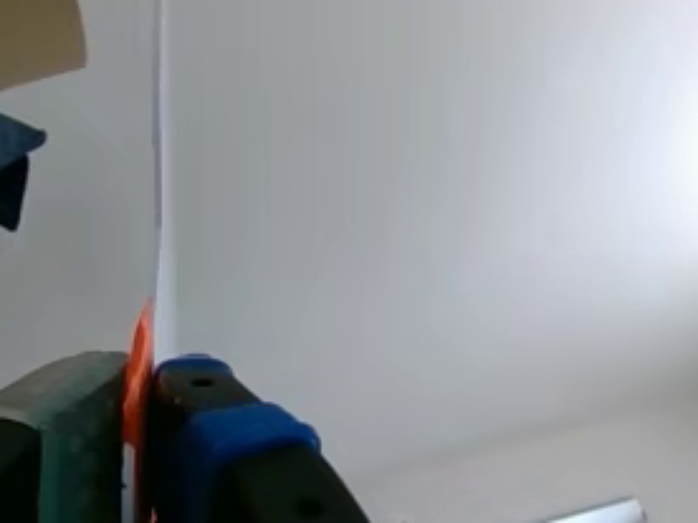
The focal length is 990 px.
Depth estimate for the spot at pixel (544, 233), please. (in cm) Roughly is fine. 169 centimeters
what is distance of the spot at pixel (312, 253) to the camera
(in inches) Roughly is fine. 62 inches
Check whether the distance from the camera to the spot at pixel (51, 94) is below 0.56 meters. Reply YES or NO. NO
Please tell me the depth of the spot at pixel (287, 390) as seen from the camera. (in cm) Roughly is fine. 193 centimeters
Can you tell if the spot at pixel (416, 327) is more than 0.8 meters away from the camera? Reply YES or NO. YES
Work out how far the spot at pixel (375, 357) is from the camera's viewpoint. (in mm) 1915 millimeters
